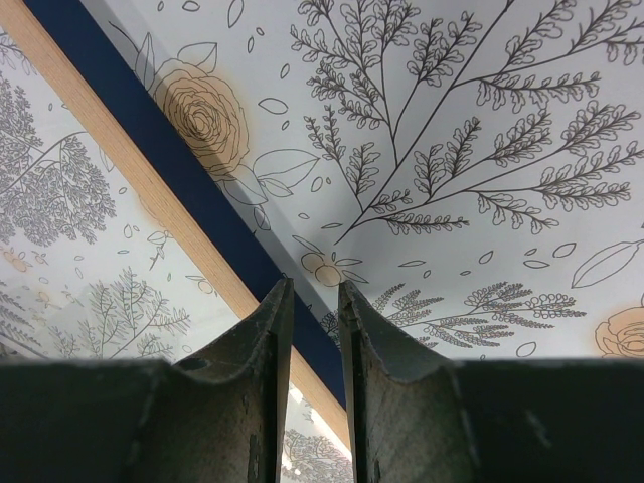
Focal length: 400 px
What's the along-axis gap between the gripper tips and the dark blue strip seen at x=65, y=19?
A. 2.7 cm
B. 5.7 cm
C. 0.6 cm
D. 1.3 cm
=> B
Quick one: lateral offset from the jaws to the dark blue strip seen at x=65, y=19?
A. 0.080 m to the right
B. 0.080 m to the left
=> B
